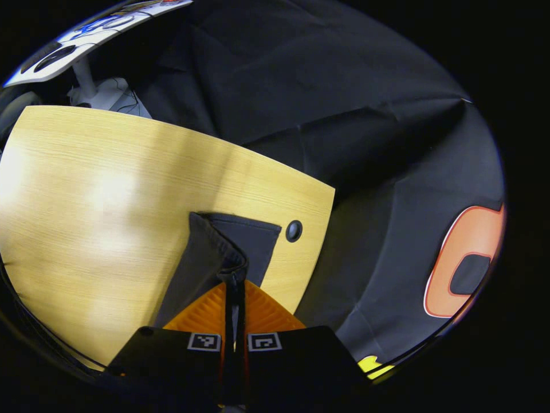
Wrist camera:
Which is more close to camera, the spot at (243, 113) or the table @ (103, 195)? the table @ (103, 195)
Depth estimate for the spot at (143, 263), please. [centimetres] 23.8 centimetres
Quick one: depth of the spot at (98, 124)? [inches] 6.1 inches
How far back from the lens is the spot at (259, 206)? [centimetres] 36.9 centimetres
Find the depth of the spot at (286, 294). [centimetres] 48.4 centimetres
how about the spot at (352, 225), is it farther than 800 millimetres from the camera nope
